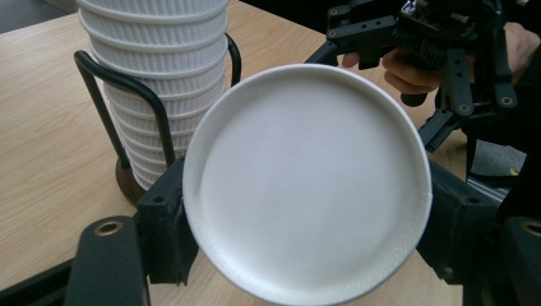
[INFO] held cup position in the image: [306, 177]
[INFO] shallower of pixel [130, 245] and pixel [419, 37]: Pixel [130, 245]
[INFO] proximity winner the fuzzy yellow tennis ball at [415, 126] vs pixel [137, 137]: Not in view
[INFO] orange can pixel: Not in frame
